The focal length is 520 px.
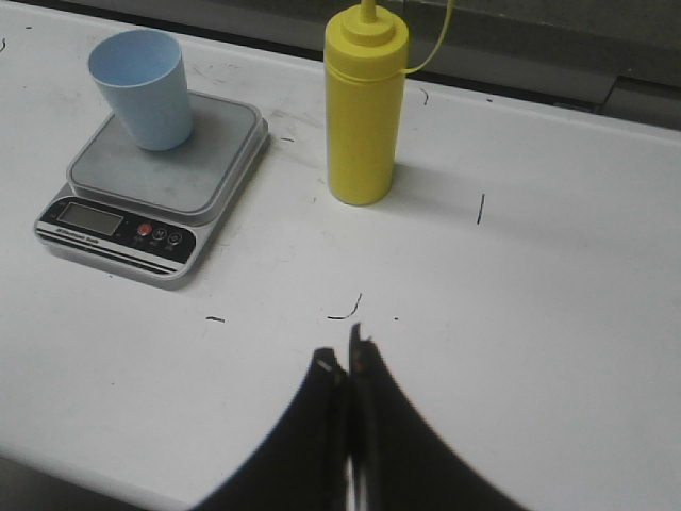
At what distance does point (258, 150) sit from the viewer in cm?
51.0

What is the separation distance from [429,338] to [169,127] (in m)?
0.28

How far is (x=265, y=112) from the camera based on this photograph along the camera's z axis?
1.868 feet

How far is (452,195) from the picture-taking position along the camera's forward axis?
0.51 meters

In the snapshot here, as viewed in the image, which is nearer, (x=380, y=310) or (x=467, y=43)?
(x=380, y=310)

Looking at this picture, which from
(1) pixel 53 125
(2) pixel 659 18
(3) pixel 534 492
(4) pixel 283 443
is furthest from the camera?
(1) pixel 53 125

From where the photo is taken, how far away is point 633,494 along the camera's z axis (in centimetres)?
35.6

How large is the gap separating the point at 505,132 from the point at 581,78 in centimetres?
9.4

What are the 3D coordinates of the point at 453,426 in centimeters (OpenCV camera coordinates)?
(8.4, 13.3, 38.2)

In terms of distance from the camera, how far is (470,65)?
575mm

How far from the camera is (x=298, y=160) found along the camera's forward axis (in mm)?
529

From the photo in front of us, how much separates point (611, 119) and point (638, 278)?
19.8 centimetres

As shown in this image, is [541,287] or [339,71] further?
[541,287]

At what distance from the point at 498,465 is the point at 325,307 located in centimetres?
17.3

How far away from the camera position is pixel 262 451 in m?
0.07

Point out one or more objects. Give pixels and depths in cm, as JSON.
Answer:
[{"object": "bottle", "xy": [364, 106], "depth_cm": 39.7}]

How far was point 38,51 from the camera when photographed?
0.63 m

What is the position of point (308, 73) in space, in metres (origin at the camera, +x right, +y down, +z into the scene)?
(-0.034, -0.195, 0.607)
